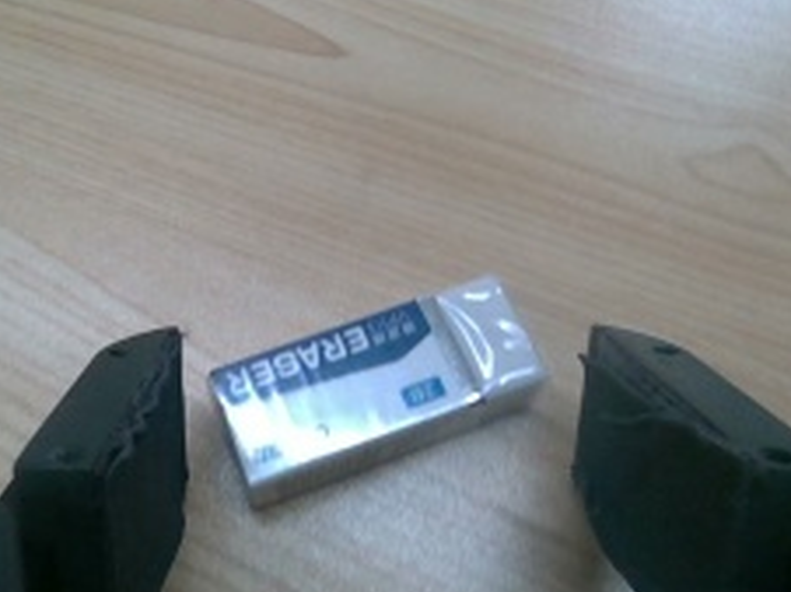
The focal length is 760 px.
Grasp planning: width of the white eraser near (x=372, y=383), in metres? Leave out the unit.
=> 0.020
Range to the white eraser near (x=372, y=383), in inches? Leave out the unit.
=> 4.1
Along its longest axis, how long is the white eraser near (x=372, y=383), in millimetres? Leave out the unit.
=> 43
